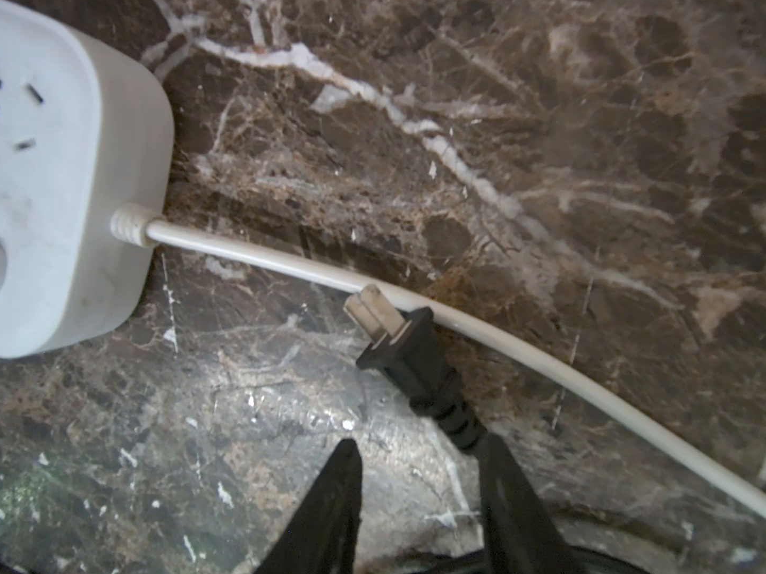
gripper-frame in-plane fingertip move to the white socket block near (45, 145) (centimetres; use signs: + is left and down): (10.8, -6.9)
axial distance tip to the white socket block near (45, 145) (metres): 0.041
